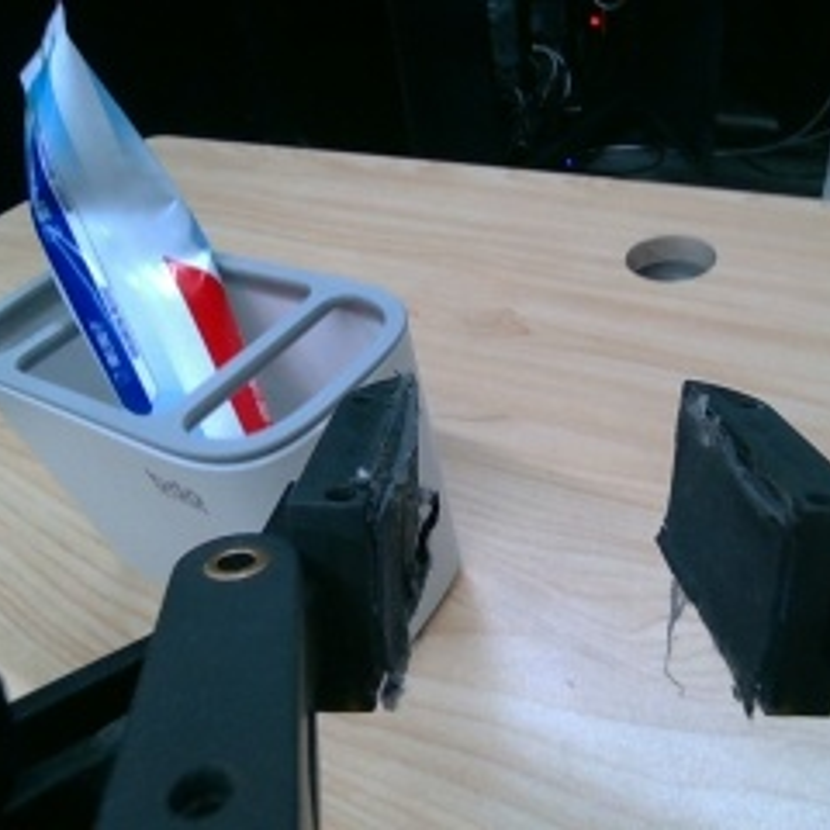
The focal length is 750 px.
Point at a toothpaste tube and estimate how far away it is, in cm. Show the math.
Location: (122, 240)
Endpoints: (44, 241), (168, 179)
Span in pixels = sqrt((168 - 44)**2 + (241 - 179)**2) = 139 px
Actual span ~ 4.1 cm
Distance from the camera = focal length * actual span / span in pixels = 750 * 4.1 / 139 = 22.1 cm
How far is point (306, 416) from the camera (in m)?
0.182
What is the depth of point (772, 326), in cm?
36.2
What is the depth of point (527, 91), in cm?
178.7
